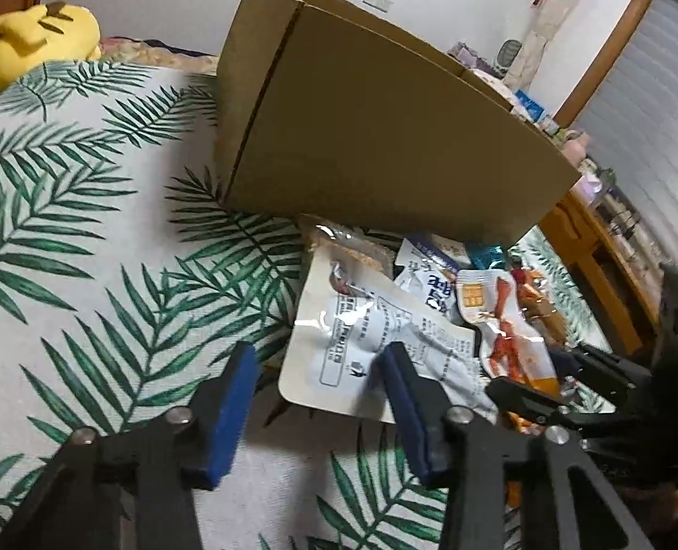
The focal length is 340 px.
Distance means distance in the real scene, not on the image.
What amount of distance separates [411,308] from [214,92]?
0.27m

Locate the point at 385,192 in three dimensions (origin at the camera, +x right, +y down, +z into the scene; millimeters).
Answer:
(30, -52, 209)

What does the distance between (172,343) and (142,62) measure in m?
1.05

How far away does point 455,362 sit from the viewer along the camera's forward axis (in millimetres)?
160

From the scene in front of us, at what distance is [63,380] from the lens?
9.2cm

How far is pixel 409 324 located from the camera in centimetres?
14.7

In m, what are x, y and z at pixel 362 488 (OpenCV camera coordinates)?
(0.011, 0.092, 0.124)

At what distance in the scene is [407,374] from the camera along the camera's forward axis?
0.329 feet

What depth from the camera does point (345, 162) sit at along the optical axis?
17.9 centimetres

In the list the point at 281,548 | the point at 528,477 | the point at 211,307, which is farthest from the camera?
the point at 211,307

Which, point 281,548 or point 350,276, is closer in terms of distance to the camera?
point 281,548

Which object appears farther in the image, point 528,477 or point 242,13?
point 242,13

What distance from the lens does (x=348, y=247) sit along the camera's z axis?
188mm

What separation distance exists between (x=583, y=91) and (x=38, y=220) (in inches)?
89.65

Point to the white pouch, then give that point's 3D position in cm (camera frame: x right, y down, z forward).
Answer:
[369,342], at (1.2, 2.7, 13.1)

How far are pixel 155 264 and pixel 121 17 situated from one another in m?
1.97

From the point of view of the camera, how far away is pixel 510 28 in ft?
5.58

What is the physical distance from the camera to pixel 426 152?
18.6cm

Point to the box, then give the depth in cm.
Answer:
(380, 145), 17.4 cm
